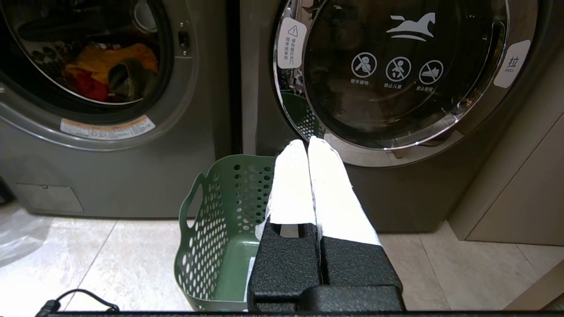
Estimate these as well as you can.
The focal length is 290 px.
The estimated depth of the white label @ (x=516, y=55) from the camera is 23 inches.
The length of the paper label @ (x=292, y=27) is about 4 inches.
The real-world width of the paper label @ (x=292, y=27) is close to 2 inches.
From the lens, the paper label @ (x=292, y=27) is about 22 inches away.
